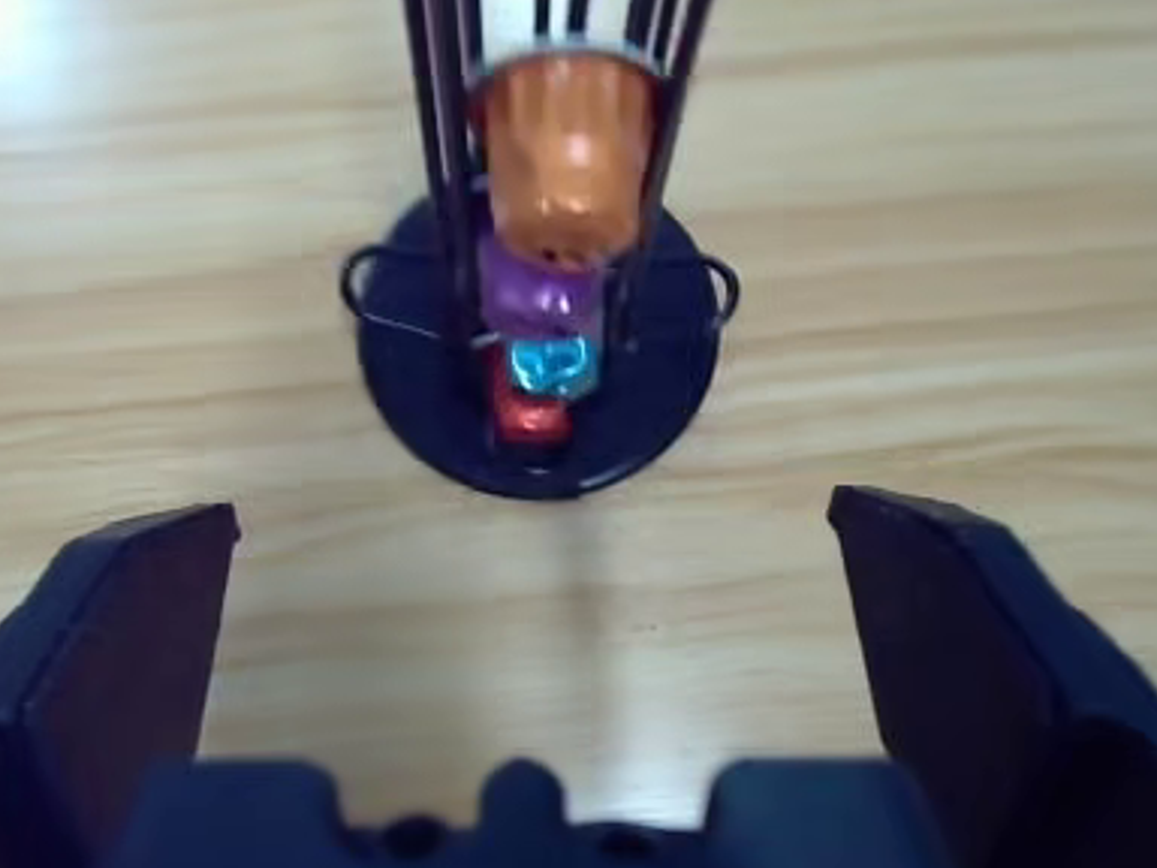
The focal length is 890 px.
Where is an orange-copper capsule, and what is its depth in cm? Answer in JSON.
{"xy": [564, 116], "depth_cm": 14.0}
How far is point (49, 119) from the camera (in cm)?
29.2
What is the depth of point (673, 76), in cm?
14.4
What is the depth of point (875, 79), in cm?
30.2
